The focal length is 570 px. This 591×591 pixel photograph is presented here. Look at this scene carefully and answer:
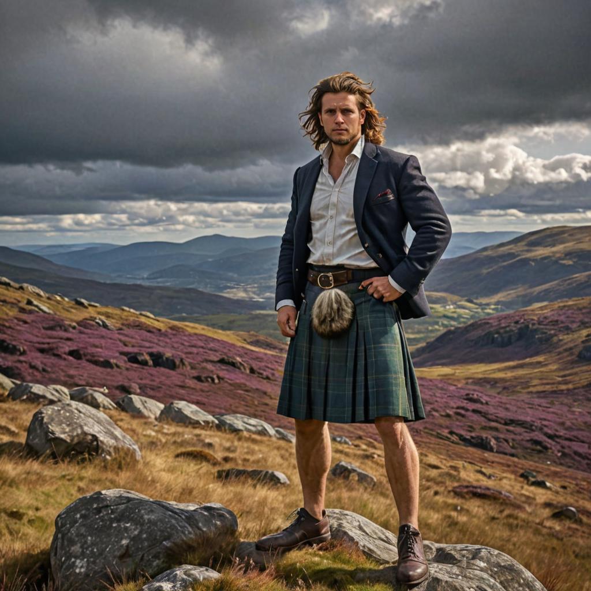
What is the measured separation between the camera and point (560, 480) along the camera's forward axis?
34.8m

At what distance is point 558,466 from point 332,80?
43.6 metres

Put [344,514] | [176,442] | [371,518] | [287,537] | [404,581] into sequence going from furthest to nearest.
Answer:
[176,442]
[371,518]
[344,514]
[287,537]
[404,581]

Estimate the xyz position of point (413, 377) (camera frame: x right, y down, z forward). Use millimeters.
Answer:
(1007, 697, 4836)

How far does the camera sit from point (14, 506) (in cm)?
615

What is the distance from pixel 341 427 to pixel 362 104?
33.1 m

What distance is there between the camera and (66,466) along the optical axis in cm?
823

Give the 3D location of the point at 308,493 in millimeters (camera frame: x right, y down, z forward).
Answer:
(120, 1827, 5223)

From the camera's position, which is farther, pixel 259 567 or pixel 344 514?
pixel 344 514

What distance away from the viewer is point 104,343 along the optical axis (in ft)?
139

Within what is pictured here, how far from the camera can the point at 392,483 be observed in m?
4.64

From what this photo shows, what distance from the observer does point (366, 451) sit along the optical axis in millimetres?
27562

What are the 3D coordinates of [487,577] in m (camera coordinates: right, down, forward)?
(1.56, 2.29, 4.59)

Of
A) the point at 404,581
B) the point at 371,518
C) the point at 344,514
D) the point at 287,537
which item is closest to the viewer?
the point at 404,581

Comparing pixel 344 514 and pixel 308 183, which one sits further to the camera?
pixel 344 514

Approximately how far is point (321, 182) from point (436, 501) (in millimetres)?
14199

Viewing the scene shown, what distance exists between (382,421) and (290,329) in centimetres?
121

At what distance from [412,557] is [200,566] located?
1.63 meters

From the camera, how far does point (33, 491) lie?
270 inches

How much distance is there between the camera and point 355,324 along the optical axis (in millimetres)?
4770

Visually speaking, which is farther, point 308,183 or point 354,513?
point 354,513

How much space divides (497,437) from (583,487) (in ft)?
42.8

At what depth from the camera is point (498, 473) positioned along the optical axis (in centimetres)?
3291
